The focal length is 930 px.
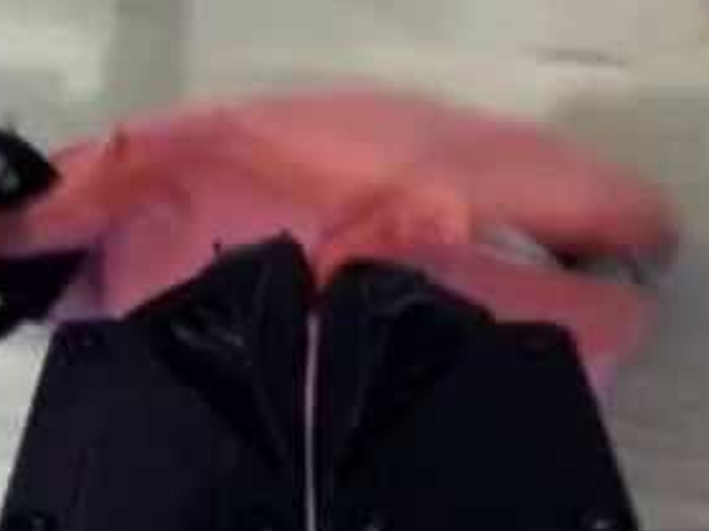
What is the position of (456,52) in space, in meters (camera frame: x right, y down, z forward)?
(0.035, -0.074, 0.318)

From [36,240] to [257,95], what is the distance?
0.103 metres

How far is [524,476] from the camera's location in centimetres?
12.7

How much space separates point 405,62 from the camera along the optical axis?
0.322 metres

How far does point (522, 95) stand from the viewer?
31.3 cm

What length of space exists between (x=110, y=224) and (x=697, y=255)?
18.5cm

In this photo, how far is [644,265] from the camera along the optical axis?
298 millimetres

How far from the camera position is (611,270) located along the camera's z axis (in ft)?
0.889

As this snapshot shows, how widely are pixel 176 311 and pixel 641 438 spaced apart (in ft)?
0.659

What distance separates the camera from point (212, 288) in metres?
0.165

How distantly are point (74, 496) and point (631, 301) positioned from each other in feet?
0.622

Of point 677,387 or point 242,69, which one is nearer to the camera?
point 677,387

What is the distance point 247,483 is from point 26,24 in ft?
0.941

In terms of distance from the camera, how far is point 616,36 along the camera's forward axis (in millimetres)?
305

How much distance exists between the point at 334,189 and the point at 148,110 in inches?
4.33

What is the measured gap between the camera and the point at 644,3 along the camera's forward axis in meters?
0.302

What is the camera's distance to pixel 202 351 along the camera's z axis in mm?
150

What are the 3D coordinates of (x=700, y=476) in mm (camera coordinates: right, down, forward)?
(109, 67, 308)

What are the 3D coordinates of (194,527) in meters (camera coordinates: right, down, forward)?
(-0.020, 0.033, 0.118)
